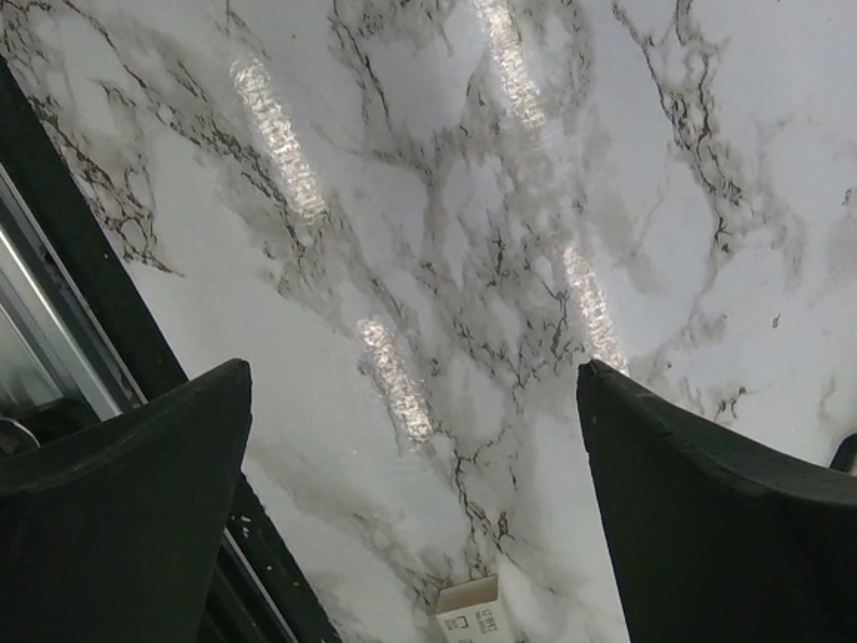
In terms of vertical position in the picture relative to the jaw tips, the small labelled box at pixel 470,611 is further down.
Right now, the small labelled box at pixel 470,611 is 0.177 meters from the gripper tips.
